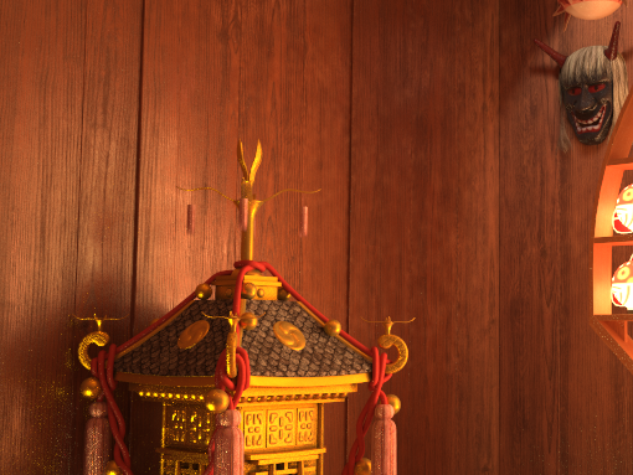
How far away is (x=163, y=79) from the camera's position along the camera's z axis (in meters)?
3.03

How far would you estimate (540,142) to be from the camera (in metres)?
3.99

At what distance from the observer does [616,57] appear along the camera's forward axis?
375 cm

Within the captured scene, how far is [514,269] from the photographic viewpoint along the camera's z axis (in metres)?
4.03

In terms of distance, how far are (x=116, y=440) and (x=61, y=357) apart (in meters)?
0.25

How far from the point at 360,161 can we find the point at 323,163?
16cm

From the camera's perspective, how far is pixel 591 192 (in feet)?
12.5

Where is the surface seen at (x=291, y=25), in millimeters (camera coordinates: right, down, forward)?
(-76, -652, 3390)

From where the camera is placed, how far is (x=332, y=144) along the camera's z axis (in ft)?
11.4

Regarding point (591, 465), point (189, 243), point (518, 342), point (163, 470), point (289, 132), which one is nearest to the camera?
point (163, 470)

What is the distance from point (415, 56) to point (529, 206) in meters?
0.71

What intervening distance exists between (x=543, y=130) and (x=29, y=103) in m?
1.97

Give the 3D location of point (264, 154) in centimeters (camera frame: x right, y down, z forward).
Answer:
(-15, -25, 328)

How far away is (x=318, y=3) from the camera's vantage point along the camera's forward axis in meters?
3.48

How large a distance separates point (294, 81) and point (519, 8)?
3.83 feet

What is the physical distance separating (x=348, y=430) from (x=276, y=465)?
82 cm

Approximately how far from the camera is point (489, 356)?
158 inches

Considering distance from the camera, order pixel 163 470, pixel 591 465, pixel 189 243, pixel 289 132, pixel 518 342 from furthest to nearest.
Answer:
1. pixel 518 342
2. pixel 591 465
3. pixel 289 132
4. pixel 189 243
5. pixel 163 470

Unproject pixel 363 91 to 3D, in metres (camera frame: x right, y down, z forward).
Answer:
(0.15, -0.48, 3.59)

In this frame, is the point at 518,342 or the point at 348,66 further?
the point at 518,342

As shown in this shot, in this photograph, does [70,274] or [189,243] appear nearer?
[70,274]

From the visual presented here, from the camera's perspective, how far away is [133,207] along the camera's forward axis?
295cm

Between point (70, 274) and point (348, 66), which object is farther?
point (348, 66)
